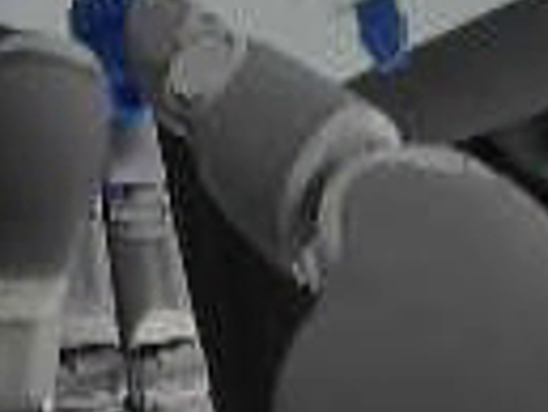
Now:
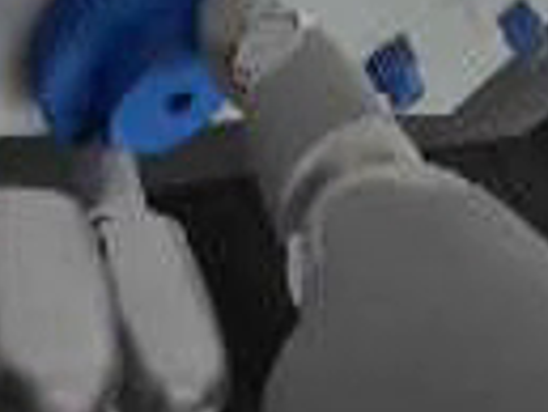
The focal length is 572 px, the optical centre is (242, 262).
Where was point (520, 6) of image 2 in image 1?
[384, 0]
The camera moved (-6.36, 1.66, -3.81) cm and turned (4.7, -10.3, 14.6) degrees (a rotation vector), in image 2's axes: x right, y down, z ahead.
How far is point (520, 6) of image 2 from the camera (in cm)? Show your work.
Match in image 1: (384, 0)
Lens distortion: too large to triangulate
Depth ≈ 25.4 cm
